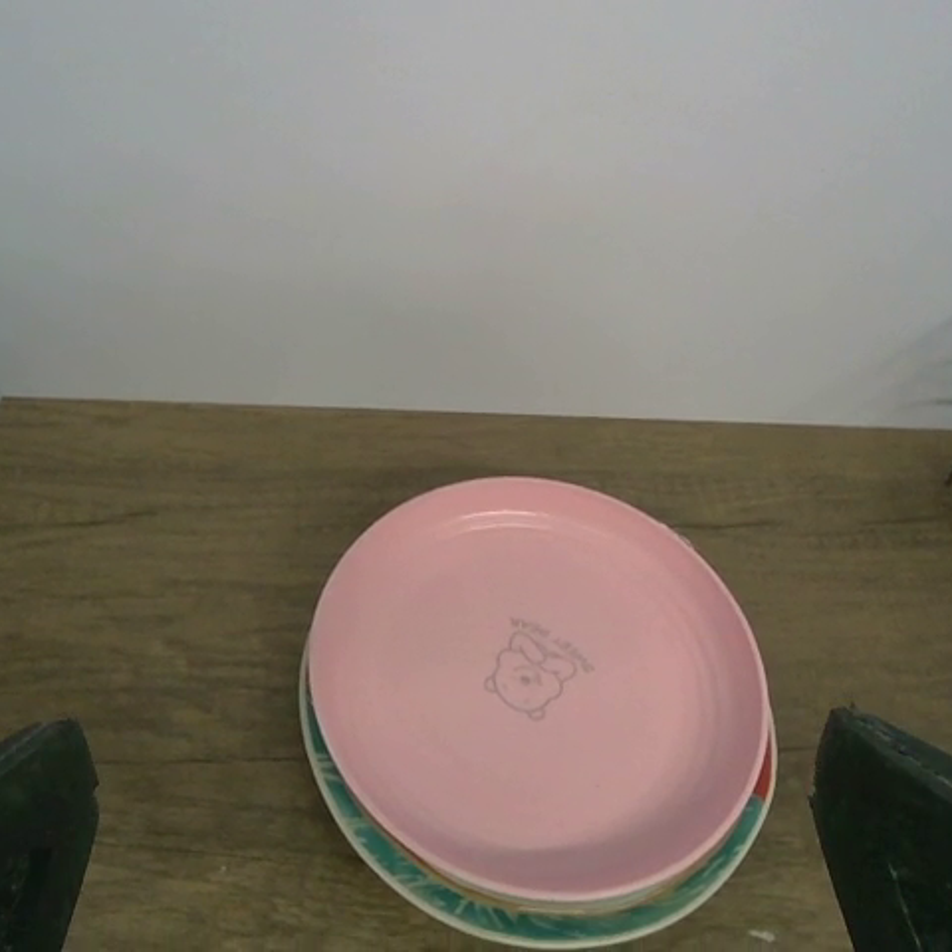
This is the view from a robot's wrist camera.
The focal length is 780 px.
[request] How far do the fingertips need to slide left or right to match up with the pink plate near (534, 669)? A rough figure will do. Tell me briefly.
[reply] Approximately 0.04 m right.
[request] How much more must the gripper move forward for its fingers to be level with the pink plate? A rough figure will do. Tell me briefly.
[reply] 0.22 m.
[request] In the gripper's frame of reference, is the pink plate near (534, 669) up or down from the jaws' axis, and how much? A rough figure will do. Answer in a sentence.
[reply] The gripper should go 0.16 m down.
